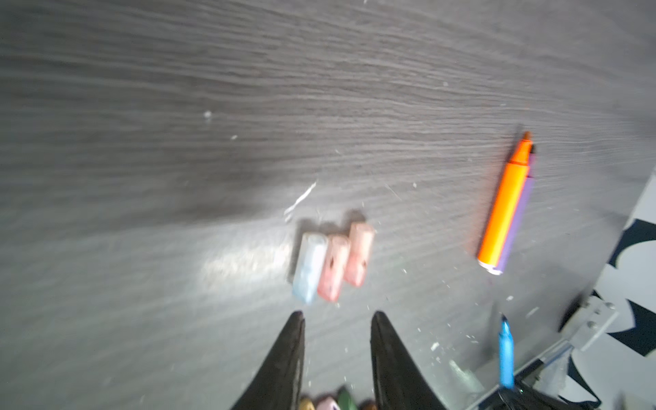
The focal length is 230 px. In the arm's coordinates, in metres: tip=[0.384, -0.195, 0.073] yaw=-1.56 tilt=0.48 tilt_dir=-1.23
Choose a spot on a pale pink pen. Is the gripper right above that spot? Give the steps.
Pale pink pen: pixel (329, 288)
Where the gripper would land: (300, 269)
Error right in the image ≈ 0.016 m
Error up in the image ≈ -0.015 m
Image right, in the arm's axes = (cos(yaw), sin(yaw)) = (cos(-1.56), sin(-1.56)) = (0.011, -1.000)
Image up, in the arm's axes = (-sin(yaw), cos(yaw)) = (1.000, 0.011)
Move = error right × image right + error up × image up = 0.016 × (0.011, -1.000) + (-0.015) × (1.000, 0.011) = (-0.015, -0.016) m
Goal = tip + move = (0.384, -0.195) + (-0.015, -0.016) = (0.369, -0.211) m
Length of the move = √((-0.015)² + (-0.016)²) = 0.022 m
Lined up (within 0.02 m)? 0.022 ≥ 0.02, so no
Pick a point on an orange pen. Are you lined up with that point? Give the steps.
Orange pen: pixel (516, 173)
Where the gripper would land: (300, 269)
Error right in the image ≈ 0.189 m
Error up in the image ≈ 0.035 m
Image right, in the arm's axes = (cos(yaw), sin(yaw)) = (cos(-1.56), sin(-1.56)) = (0.011, -1.000)
Image up, in the arm's axes = (-sin(yaw), cos(yaw)) = (1.000, 0.011)
Move = error right × image right + error up × image up = 0.189 × (0.011, -1.000) + 0.035 × (1.000, 0.011) = (0.037, -0.189) m
Goal = tip + move = (0.384, -0.195) + (0.037, -0.189) = (0.421, -0.384) m
Length of the move = √(0.037² + (-0.189)²) = 0.193 m
Lined up (within 0.02 m)? 0.193 ≥ 0.02, so no
